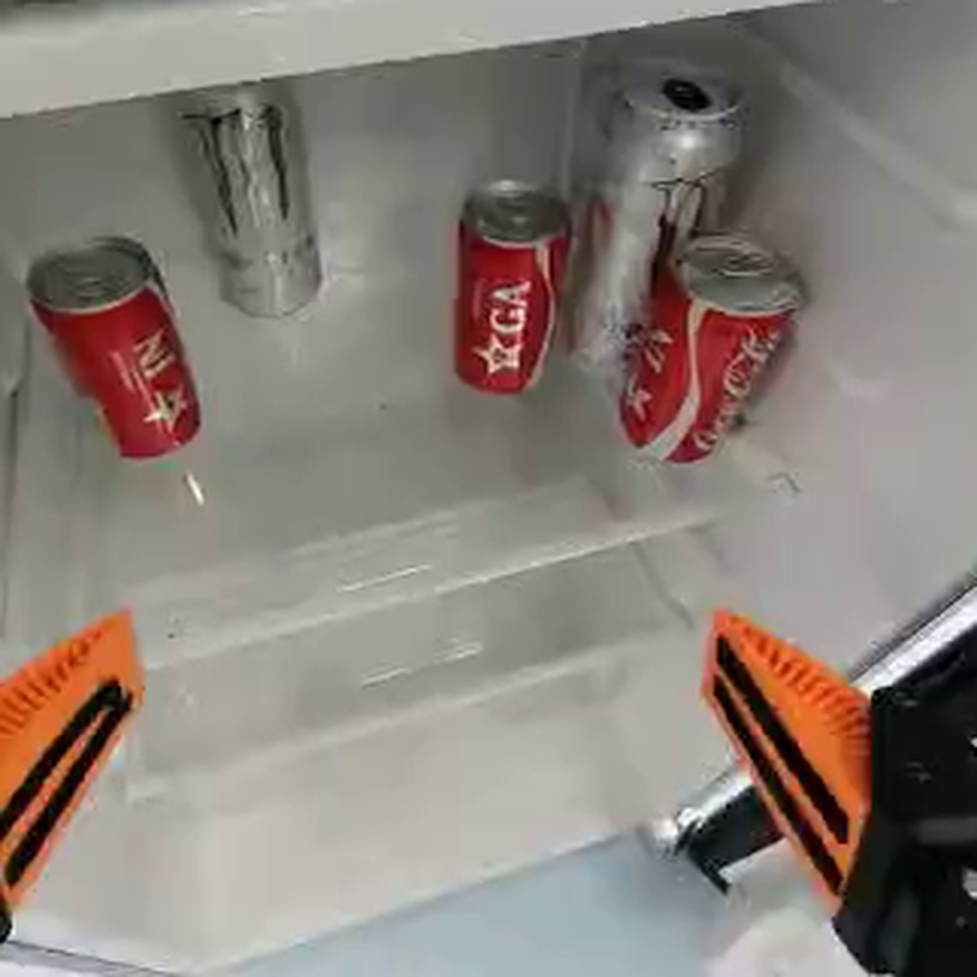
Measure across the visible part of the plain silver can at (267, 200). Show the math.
True span ≈ 6.0 cm
Endpoints: (202, 209), (310, 195)
Apparent span = √((310 - 202)² + (209 - 195)²) = 109 px
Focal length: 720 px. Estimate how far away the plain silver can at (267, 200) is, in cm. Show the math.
Distance = focal length × true span / apparent span = 720 × 6.0 / 109 = 39.6 cm
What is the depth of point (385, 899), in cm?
60.9
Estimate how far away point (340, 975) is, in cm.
56.6
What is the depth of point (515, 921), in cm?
59.0
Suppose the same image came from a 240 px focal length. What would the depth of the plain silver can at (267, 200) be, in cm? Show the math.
Distance = focal length × true span / apparent span = 240 × 6.0 / 109 = 13.2 cm
